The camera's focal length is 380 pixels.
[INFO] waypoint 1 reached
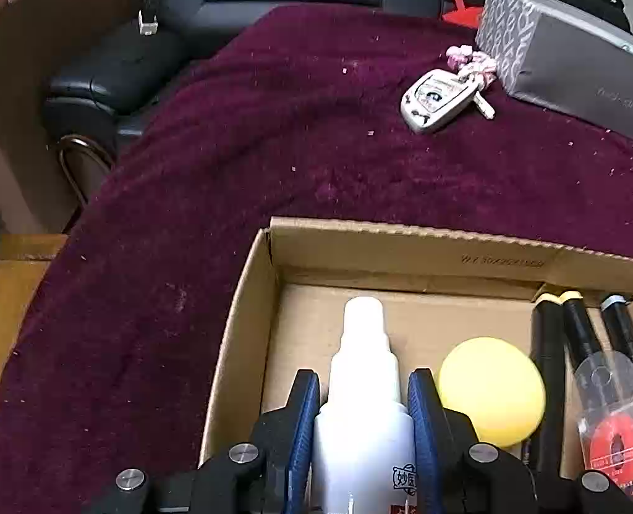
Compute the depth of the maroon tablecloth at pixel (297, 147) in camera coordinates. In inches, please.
8.5
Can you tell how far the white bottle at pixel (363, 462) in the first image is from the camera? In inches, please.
3.1
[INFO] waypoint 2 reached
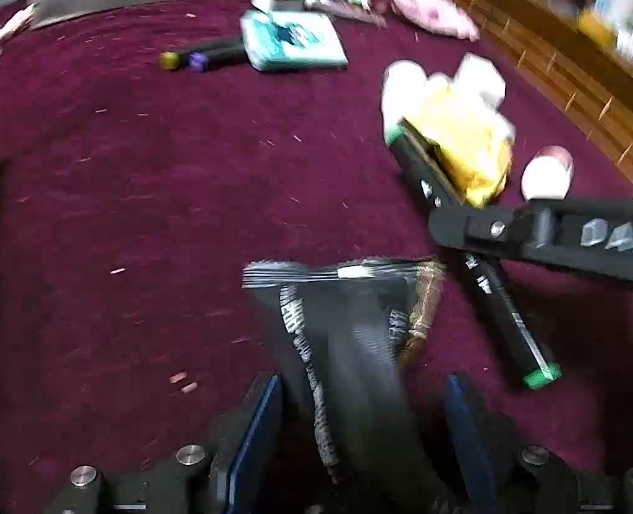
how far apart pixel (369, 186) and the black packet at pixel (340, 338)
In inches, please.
4.4
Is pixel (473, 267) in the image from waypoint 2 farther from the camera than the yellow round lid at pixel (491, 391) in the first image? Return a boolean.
true
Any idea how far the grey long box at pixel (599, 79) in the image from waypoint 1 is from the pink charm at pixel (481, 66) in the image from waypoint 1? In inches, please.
4.7
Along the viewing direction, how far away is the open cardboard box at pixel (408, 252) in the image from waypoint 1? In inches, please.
5.6
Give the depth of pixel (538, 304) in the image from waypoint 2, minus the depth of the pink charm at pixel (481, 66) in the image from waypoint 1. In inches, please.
-5.0
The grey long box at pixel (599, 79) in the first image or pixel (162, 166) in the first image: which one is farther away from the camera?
grey long box at pixel (599, 79) in the first image
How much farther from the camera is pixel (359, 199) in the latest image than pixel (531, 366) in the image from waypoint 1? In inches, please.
3.6
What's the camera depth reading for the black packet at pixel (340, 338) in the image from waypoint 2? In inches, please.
4.6
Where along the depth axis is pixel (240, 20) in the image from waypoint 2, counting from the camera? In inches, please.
12.5
